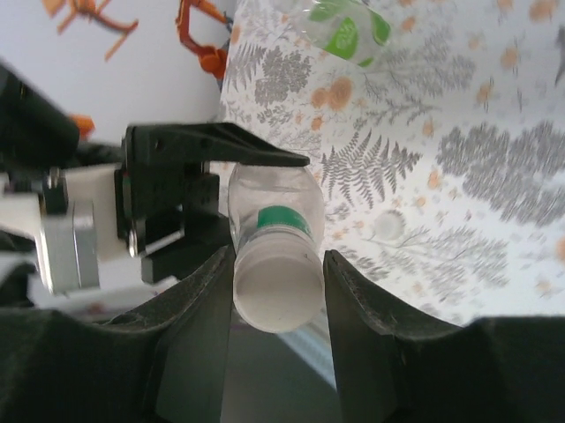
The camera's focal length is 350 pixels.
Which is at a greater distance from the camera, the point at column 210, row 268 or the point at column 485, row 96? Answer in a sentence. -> Of the point at column 210, row 268 and the point at column 485, row 96, the one farther from the camera is the point at column 485, row 96.
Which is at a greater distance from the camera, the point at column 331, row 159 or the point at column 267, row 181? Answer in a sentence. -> Of the point at column 331, row 159 and the point at column 267, row 181, the one farther from the camera is the point at column 331, row 159.
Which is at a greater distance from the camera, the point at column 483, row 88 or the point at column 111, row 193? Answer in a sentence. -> Of the point at column 483, row 88 and the point at column 111, row 193, the one farther from the camera is the point at column 483, row 88.
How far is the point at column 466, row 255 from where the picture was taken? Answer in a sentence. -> The image puts the point at column 466, row 255 at a depth of 13.5 inches.
